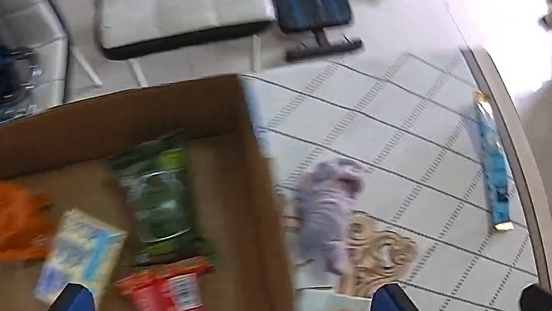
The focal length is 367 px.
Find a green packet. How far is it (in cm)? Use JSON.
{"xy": [162, 203], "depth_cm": 32.2}
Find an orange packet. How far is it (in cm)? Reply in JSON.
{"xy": [12, 221], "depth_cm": 31.5}
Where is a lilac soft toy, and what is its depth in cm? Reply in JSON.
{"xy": [327, 206], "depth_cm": 33.6}
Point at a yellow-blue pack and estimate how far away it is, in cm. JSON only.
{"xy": [78, 251], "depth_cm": 31.7}
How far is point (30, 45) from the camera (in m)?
0.789
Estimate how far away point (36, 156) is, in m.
0.347
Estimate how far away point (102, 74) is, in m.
1.246
